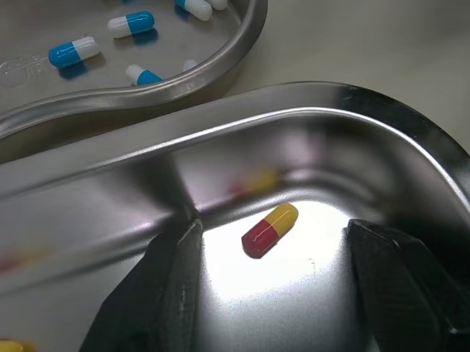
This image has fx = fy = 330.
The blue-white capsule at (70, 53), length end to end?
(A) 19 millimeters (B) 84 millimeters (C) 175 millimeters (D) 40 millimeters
A

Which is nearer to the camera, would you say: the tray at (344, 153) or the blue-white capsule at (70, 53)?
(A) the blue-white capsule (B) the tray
B

